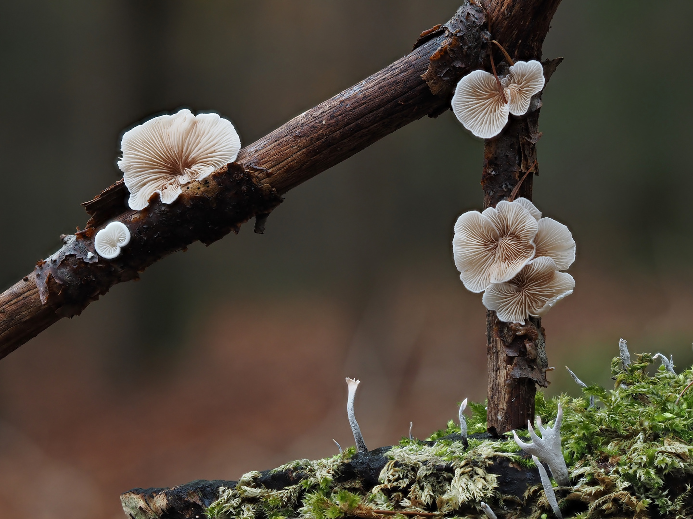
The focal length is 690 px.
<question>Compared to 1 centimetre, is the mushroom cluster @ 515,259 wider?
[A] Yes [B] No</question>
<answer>[A] Yes</answer>
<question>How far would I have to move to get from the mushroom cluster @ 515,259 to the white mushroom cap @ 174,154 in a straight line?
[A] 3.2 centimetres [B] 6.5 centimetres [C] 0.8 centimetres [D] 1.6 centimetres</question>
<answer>[B] 6.5 centimetres</answer>
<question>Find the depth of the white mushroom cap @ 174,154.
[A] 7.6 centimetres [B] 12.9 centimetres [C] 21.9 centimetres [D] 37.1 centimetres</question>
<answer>[B] 12.9 centimetres</answer>
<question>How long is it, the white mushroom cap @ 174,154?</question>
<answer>2.2 centimetres.</answer>
